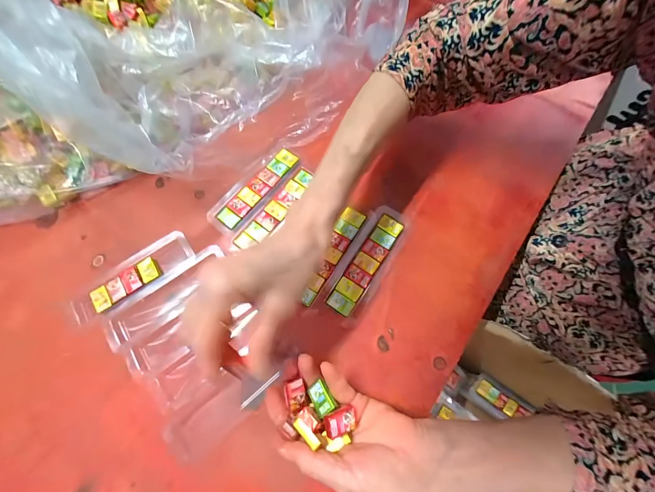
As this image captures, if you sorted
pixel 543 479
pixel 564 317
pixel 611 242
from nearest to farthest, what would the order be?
pixel 543 479 < pixel 611 242 < pixel 564 317

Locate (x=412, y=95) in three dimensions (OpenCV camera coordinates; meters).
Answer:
(0.074, -0.132, 0.243)

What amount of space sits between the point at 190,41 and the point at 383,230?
0.293 meters

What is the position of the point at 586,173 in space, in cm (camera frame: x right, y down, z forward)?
(31.6, -8.9, 34.0)

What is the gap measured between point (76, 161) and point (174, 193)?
114 mm

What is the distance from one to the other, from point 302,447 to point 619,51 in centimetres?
37.1

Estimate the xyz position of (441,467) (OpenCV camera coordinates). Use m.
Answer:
(0.083, 0.161, 0.203)

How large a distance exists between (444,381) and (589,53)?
28.7 cm

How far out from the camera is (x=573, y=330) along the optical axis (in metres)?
0.340

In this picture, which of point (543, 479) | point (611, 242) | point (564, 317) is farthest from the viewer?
point (564, 317)

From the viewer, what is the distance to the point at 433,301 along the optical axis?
0.288 m

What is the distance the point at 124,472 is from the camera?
0.253 metres

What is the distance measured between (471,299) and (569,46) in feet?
0.715

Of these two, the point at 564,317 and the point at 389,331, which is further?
the point at 564,317

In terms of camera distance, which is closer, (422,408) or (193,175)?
(422,408)

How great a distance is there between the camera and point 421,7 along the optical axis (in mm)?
457

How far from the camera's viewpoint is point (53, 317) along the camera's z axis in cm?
29.6

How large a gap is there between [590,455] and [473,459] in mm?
99

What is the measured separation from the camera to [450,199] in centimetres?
32.9

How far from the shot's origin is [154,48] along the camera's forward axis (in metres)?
0.304

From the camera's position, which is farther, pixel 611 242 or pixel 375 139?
pixel 611 242

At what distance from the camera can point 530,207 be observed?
326 mm

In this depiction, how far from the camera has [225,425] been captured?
259 mm
